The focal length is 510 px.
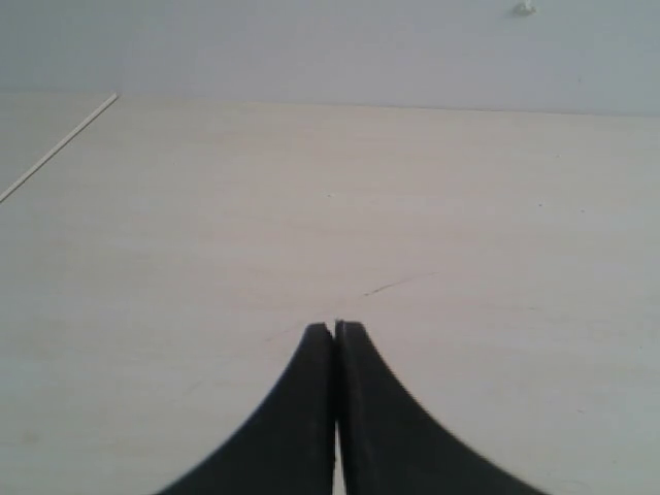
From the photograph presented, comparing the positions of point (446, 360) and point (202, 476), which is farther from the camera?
point (446, 360)

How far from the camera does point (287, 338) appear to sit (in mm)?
348

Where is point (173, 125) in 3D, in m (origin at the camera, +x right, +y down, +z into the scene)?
(-0.189, -0.122, 0.625)

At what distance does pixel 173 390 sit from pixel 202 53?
1.562ft

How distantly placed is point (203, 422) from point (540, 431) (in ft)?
0.64

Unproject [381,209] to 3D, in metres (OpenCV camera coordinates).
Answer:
(0.050, -0.014, 0.477)

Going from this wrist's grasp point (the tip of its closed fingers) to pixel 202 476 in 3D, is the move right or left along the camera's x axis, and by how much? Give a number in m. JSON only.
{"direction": "left", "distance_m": 0.017}

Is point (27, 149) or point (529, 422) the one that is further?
point (27, 149)

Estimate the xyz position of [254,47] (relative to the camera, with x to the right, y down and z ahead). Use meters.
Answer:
(-0.094, -0.224, 0.646)

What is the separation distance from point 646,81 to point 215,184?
0.53 meters

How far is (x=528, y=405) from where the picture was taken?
0.31m

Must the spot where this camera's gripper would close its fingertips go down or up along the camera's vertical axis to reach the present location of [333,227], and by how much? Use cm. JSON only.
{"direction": "up", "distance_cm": 2.9}

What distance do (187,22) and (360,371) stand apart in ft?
2.09

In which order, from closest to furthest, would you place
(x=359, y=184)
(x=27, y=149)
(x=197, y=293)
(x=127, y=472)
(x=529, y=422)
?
(x=127, y=472) → (x=529, y=422) → (x=197, y=293) → (x=359, y=184) → (x=27, y=149)

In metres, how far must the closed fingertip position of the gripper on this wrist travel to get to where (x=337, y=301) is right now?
0.26

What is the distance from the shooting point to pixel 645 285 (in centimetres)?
39.5

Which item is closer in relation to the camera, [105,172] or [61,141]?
[105,172]

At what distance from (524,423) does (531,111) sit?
0.47m

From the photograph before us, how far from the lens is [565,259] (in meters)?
0.42

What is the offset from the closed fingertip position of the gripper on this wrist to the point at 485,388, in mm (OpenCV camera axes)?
(96, 70, 198)

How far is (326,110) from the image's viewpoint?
0.67 m

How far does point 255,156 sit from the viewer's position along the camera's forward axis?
22.12 inches

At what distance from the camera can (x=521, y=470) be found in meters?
0.28

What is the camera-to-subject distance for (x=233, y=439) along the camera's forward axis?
0.237 ft

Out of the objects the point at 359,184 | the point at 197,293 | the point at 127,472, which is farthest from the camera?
the point at 359,184

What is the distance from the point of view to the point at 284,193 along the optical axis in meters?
0.50

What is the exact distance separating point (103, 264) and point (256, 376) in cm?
17.4
